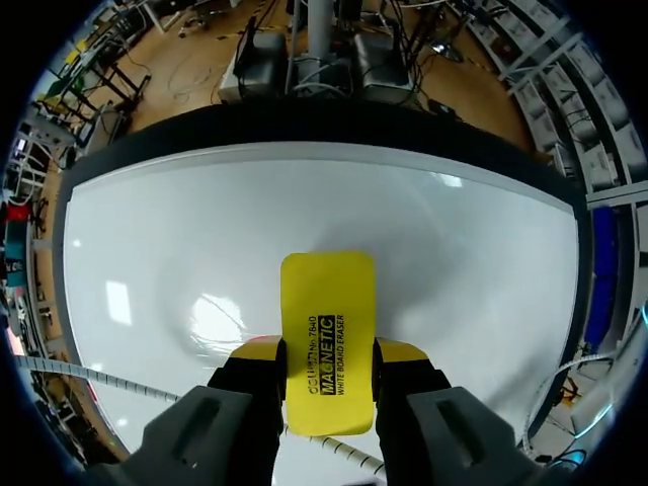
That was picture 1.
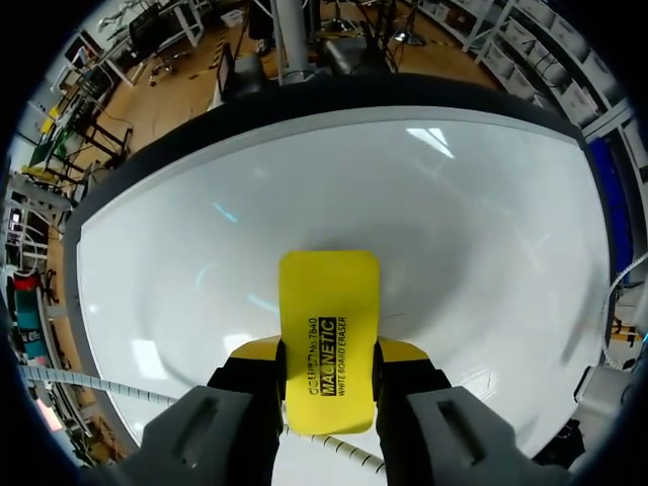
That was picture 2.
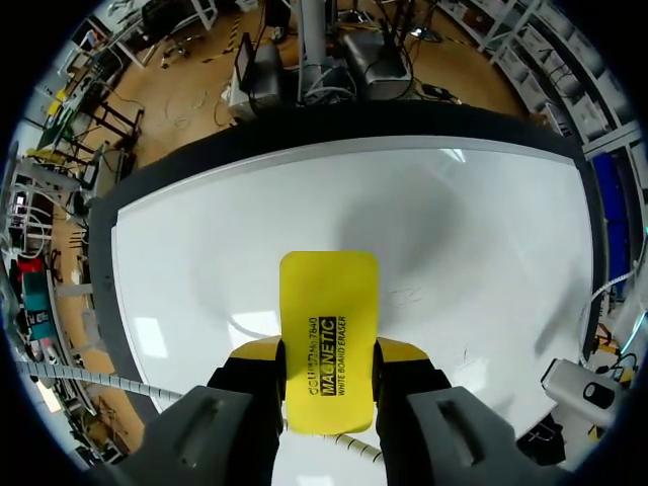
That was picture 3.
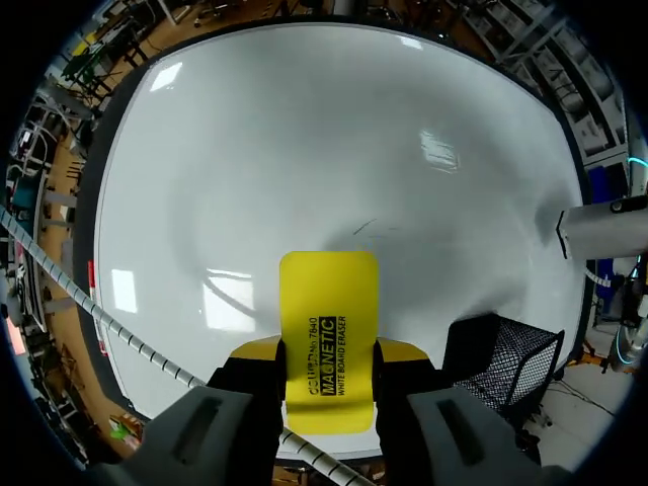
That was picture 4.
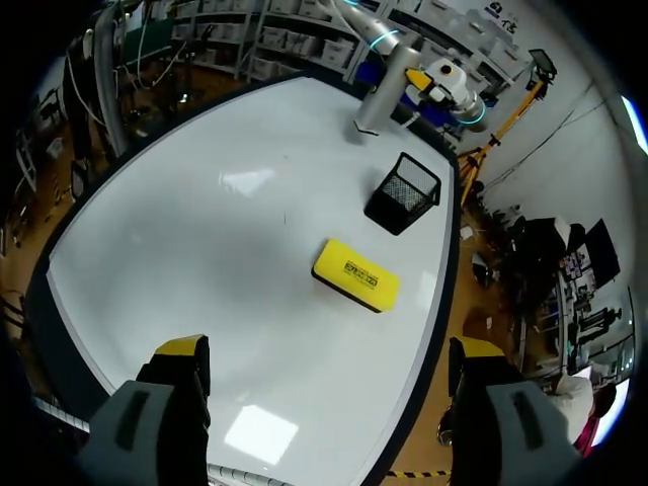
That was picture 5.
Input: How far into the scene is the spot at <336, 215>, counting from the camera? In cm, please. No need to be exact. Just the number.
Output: 32
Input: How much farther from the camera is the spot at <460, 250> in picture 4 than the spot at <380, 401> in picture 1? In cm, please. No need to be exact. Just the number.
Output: 11
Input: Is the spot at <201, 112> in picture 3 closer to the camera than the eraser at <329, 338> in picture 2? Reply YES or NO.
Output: NO
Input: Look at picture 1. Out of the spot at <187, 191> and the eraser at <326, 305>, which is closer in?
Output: eraser at <326, 305>
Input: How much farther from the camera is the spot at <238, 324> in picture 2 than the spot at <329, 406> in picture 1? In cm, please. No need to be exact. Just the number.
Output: 4
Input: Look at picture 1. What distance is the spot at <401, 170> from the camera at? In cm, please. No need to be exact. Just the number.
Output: 16
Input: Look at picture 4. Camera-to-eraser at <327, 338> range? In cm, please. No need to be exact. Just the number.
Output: 9
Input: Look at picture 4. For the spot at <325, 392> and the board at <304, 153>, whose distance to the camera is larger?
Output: board at <304, 153>
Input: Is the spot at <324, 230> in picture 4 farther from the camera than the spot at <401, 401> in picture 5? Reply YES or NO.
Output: NO
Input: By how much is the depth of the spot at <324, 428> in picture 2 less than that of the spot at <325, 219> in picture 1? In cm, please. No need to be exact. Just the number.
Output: 7
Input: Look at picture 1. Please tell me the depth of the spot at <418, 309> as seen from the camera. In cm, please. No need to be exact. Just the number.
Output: 16
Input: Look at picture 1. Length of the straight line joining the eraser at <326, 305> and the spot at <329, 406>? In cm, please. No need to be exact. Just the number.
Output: 5
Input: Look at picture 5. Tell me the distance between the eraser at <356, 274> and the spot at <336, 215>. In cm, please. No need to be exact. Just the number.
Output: 10
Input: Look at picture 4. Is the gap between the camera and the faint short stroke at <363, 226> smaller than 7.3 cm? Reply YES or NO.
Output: NO
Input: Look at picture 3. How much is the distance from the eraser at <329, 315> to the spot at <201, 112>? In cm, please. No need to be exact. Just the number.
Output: 155
